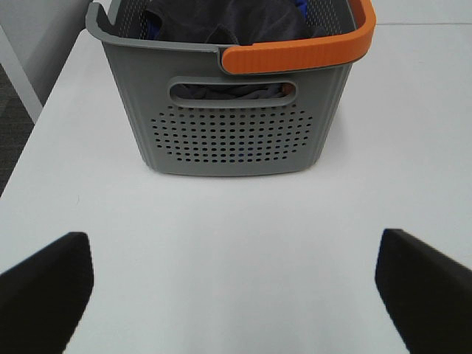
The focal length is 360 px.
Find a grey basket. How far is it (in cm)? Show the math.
Position in the image: (274, 136)
Opposite edges: (112, 73), (325, 138)
Apparent size = √((325 - 112)² + (138 - 73)²) = 223 px
Physical size ≈ 23.4 cm
Distance = focal length · physical size / apparent size = 360 · 23.4 / 223 = 37.8 cm
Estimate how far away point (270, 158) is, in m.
0.419
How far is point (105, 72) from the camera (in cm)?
58.6
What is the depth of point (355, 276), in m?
0.367
